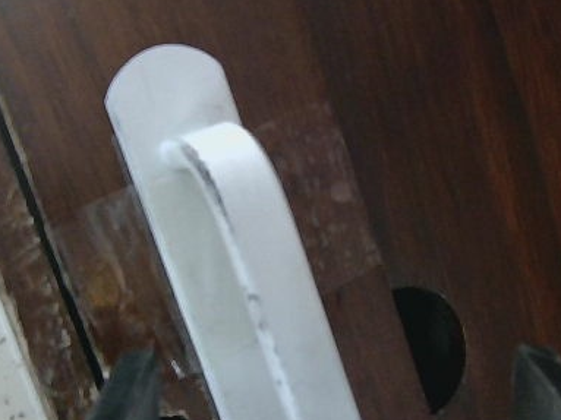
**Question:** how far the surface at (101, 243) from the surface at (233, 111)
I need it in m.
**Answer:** 0.045 m

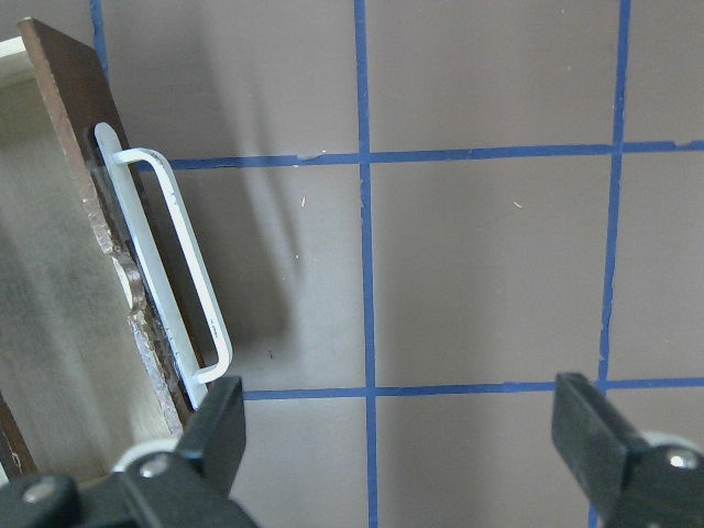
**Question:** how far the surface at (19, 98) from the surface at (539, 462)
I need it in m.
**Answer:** 0.591 m

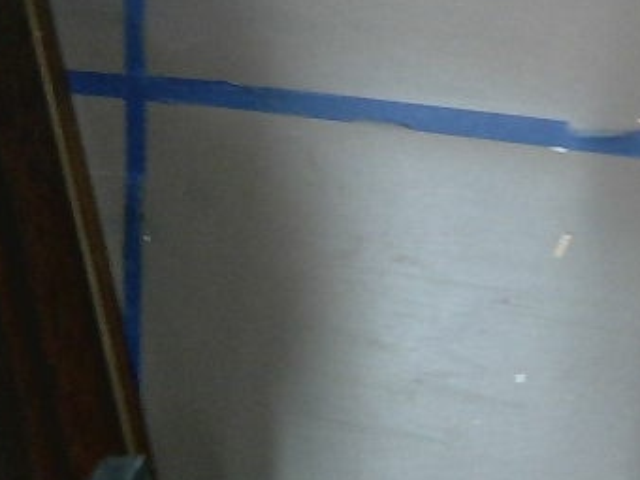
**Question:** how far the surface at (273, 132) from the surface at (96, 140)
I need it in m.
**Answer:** 0.079 m

